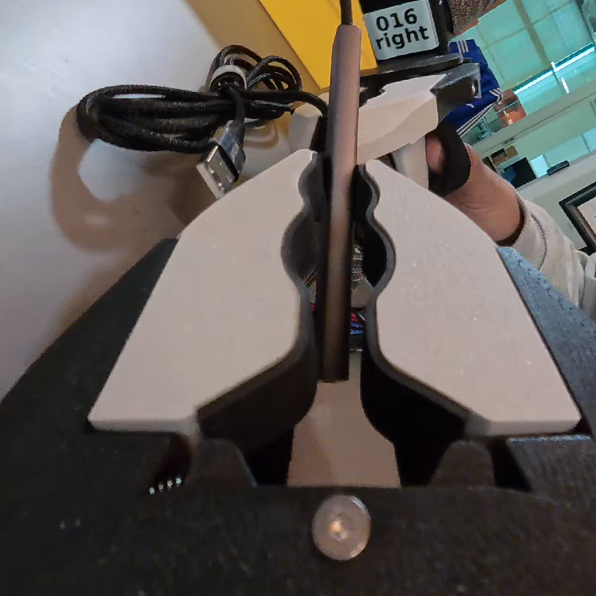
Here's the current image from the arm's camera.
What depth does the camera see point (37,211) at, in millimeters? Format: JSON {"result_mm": 134}
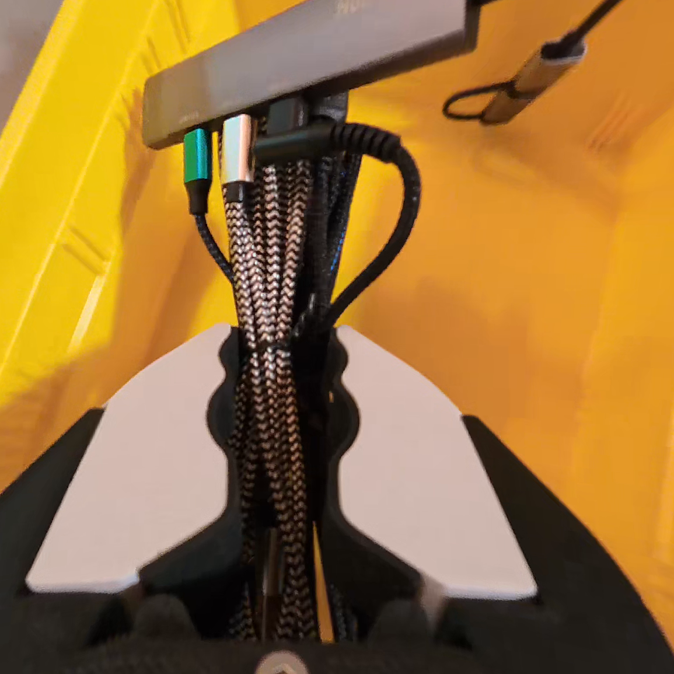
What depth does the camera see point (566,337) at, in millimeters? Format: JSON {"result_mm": 214}
